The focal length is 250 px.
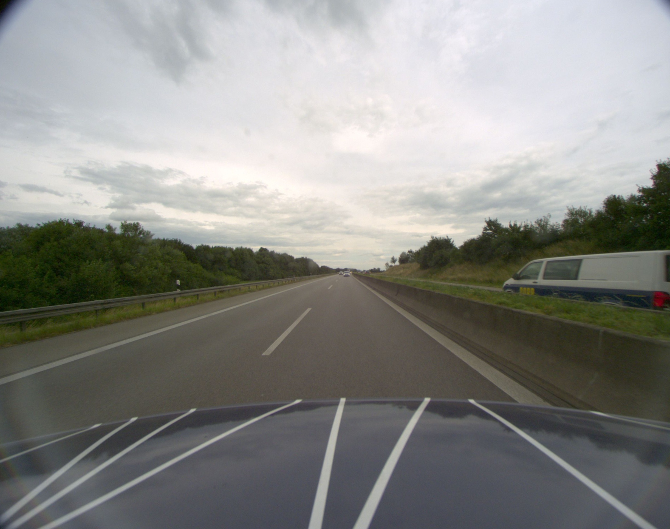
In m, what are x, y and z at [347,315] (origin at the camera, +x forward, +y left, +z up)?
(9.34, -0.49, -1.95)

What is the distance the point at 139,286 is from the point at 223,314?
31880 millimetres

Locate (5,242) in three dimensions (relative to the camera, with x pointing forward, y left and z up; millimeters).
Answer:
(58449, 73084, 4717)

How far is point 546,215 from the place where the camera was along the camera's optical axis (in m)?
34.5

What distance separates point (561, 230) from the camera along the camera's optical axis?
1271 inches

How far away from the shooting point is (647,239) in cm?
1762

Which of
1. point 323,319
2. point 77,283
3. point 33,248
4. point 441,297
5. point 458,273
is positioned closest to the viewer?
point 441,297

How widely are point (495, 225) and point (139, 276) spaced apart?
172 feet

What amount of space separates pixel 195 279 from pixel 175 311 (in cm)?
3592

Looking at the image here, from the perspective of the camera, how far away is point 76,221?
133ft

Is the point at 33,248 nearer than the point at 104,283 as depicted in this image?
No

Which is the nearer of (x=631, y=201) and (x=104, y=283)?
(x=631, y=201)

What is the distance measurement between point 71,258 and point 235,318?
106 feet

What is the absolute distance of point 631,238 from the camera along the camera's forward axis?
63.1 feet

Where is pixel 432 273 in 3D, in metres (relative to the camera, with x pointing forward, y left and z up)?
(56.19, -22.53, -2.18)

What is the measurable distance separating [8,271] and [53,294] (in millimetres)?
3039

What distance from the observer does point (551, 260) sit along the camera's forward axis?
27.0m

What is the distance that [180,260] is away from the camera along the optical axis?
45.3 metres

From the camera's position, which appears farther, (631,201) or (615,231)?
(615,231)

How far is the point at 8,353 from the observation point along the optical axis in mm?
5967

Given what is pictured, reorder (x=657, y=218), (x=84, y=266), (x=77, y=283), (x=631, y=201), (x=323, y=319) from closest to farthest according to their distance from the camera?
1. (x=323, y=319)
2. (x=657, y=218)
3. (x=631, y=201)
4. (x=77, y=283)
5. (x=84, y=266)

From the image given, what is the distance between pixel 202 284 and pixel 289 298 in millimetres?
34098

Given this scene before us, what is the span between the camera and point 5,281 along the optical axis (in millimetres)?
18213
